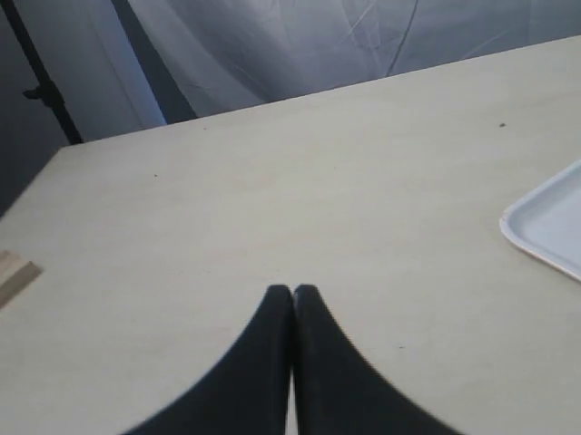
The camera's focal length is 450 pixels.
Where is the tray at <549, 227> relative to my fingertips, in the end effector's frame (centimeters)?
Right 19 centimeters / down 7 centimeters / forward 21 centimeters

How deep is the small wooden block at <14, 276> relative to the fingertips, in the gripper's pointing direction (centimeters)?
Approx. 27 centimeters

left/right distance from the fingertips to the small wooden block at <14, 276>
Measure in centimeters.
Left 26 centimeters

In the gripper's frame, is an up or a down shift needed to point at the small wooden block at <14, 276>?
Down

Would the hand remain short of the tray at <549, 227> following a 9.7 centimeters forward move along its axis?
Yes

